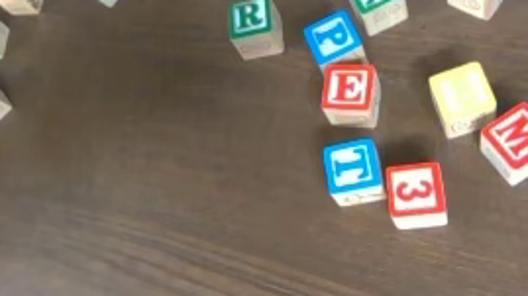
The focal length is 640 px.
gripper aperture needed for the red-faced cube at pixel (413, 181)?
A) 0.007 metres
B) 0.062 metres
C) 0.014 metres
D) 0.030 metres
=> D)
Width across the yellow cube at pixel (466, 104), please.
A) 0.015 metres
B) 0.032 metres
C) 0.067 metres
D) 0.007 metres
=> B)
Need depth of the red-faced cube at pixel (413, 181) from the camera.
A) 0.359 metres
B) 0.167 metres
=> A)
Where along the depth axis is the yellow cube at pixel (466, 104), counting from the camera?
A) 0.367 metres
B) 0.806 metres
C) 1.771 metres
D) 3.892 metres
=> A)
